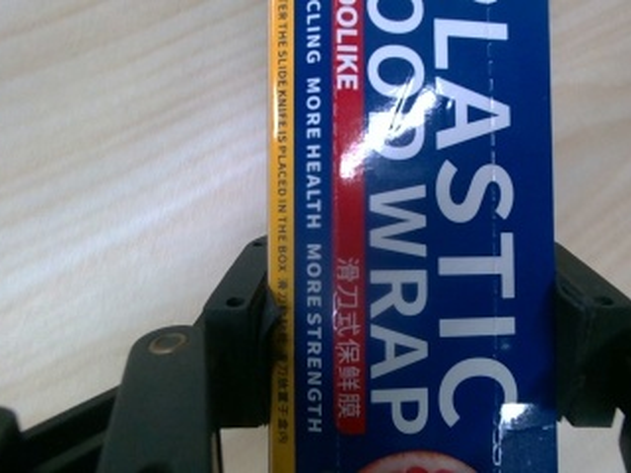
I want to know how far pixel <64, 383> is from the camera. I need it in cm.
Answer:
12.4
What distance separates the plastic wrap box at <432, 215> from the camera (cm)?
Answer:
7.5
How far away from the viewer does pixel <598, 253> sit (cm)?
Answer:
13.8
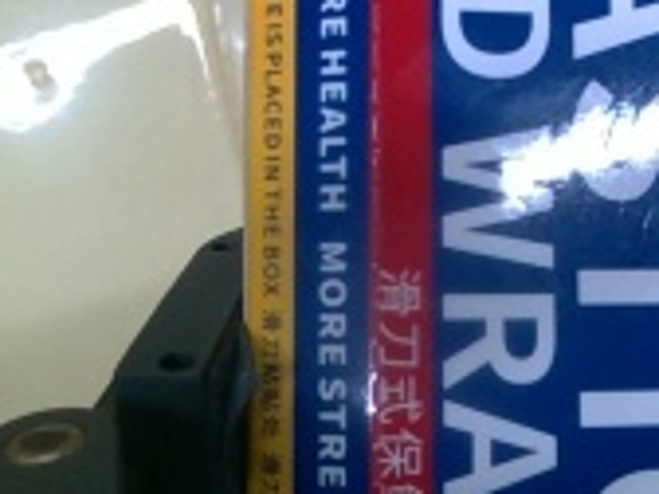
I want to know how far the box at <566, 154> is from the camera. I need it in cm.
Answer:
8.0
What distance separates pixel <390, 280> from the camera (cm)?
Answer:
8.0
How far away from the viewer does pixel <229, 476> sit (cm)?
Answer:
7.6
